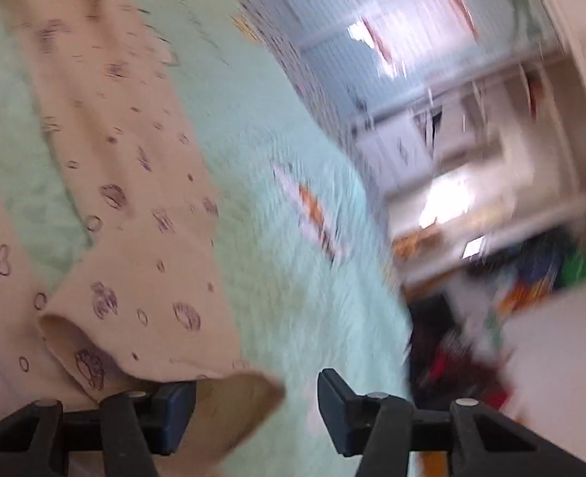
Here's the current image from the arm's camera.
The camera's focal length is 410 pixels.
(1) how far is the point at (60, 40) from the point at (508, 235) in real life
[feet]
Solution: 8.2
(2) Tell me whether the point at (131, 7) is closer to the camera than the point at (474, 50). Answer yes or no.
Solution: Yes.
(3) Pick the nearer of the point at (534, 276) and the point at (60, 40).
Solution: point at (60, 40)
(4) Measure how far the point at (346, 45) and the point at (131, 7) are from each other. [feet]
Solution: 7.1
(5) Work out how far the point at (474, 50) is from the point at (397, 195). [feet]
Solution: 3.3
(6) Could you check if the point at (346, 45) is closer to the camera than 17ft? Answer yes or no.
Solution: Yes.
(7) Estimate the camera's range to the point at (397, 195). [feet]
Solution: 7.7
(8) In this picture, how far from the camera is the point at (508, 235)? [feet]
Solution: 7.3
